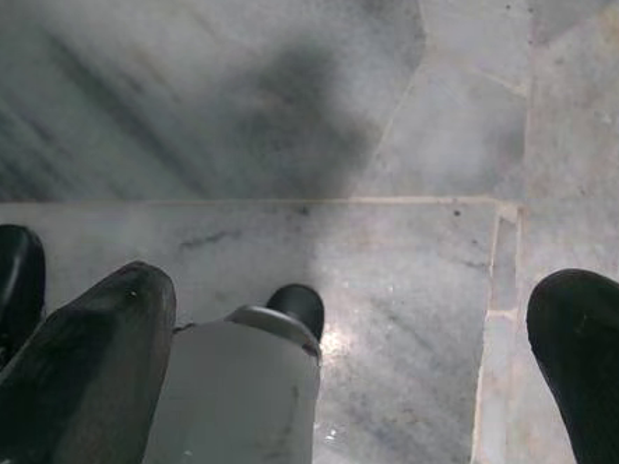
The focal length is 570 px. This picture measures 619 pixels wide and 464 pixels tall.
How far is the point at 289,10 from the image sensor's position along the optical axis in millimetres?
629

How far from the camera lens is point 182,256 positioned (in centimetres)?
62.2

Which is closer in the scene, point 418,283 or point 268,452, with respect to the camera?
point 268,452

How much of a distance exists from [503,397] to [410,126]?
319 mm

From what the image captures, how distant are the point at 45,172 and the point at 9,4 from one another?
18.7 centimetres

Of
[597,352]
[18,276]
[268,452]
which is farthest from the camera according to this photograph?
[18,276]

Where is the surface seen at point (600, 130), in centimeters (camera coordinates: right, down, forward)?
(32.0, -11.1, 63.4)

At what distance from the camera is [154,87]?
62.8cm

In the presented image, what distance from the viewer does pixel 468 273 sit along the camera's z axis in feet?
2.059

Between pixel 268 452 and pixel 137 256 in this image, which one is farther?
pixel 137 256

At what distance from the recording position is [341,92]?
0.627m

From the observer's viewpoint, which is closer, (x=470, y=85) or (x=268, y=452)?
(x=268, y=452)

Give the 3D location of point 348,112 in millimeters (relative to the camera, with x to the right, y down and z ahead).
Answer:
(42, -130, 626)

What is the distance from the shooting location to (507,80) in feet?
2.071

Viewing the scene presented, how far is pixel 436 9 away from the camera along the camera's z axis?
631 mm

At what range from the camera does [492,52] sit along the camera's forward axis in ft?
2.071

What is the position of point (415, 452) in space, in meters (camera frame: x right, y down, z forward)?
(0.119, 0.247, 0.629)

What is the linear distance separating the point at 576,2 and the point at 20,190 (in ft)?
2.116

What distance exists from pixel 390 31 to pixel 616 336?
0.602 meters

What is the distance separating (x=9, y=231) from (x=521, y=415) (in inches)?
23.53

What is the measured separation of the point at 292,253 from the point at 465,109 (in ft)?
0.806

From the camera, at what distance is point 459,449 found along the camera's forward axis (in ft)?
2.066

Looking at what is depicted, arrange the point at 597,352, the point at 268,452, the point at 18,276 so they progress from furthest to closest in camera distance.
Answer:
the point at 18,276 → the point at 268,452 → the point at 597,352
